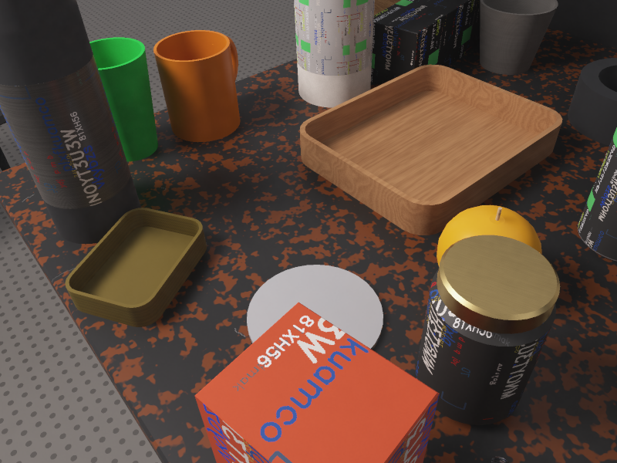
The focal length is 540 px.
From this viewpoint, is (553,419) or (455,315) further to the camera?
(553,419)

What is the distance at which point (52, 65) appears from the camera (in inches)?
14.56

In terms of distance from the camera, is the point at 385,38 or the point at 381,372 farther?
the point at 385,38

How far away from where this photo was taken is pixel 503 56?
0.661m

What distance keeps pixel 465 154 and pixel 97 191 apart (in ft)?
1.151

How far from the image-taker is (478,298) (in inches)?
10.81

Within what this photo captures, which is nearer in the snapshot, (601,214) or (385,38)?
(601,214)

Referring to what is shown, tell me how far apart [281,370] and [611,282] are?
0.313 meters

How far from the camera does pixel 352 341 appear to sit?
23.8cm

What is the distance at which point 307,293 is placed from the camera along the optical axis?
16.38 inches

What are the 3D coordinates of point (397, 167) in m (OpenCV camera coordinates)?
(0.088, -0.063, 0.535)

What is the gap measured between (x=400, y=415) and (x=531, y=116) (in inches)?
17.64

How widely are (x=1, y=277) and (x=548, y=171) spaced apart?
59.55 inches

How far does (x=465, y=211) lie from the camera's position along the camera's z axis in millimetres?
395

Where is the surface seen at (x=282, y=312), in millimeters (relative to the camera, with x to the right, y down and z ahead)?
(-19, 60, 403)

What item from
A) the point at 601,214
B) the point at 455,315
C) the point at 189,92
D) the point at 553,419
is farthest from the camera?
the point at 189,92

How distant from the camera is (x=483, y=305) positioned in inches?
10.66

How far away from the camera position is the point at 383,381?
0.222 meters

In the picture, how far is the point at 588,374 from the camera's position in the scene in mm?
360

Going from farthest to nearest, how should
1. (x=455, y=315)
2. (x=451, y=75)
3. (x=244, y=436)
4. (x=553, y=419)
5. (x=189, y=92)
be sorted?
1. (x=451, y=75)
2. (x=189, y=92)
3. (x=553, y=419)
4. (x=455, y=315)
5. (x=244, y=436)

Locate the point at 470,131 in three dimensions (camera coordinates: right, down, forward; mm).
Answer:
(173, -107, 579)

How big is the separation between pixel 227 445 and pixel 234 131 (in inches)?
16.76

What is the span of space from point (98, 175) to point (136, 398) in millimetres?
182
